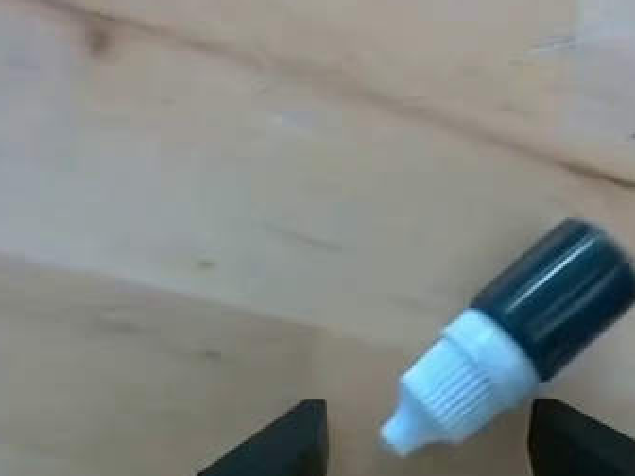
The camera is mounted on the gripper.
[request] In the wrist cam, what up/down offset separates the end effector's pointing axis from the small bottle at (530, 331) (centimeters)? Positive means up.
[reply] +2.0
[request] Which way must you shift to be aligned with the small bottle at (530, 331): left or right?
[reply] right
